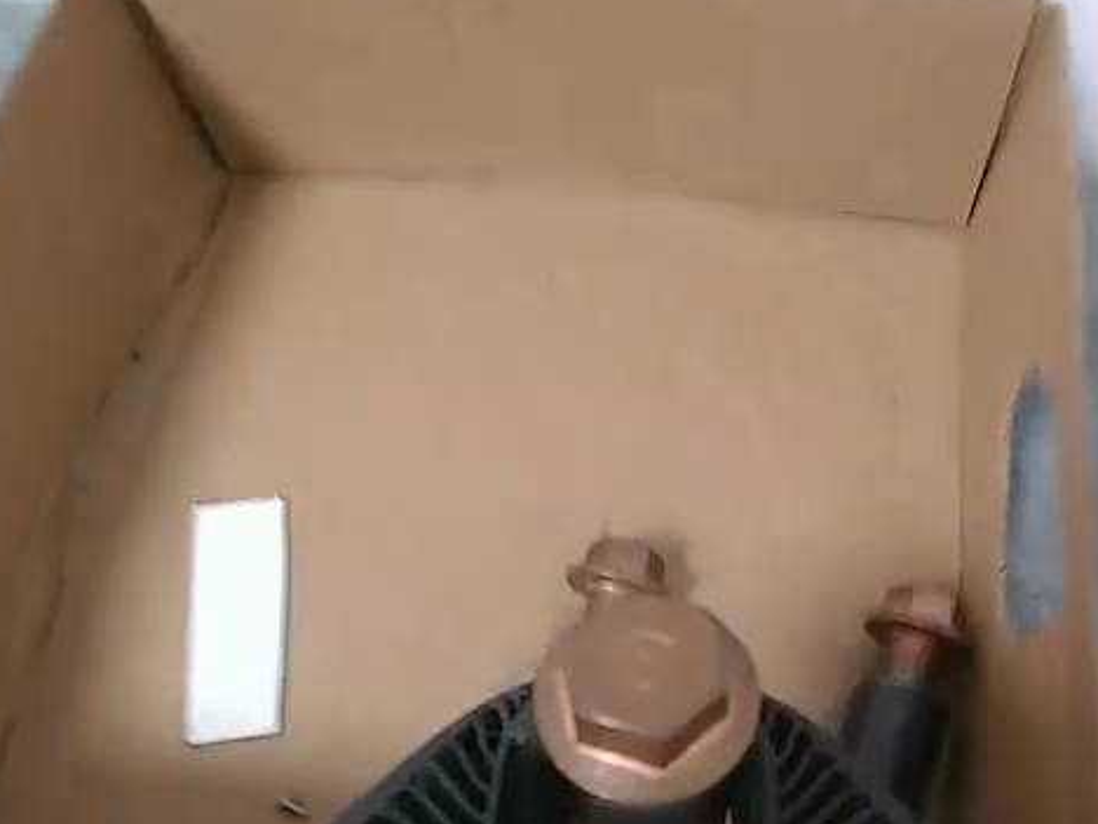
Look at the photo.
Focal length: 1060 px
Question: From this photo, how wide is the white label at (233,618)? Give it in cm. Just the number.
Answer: 2.1

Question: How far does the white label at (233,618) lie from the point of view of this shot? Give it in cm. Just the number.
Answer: 22.1

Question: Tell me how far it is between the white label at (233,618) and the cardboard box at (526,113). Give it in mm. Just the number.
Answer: 132

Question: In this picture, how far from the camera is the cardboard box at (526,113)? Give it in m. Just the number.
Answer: 0.251

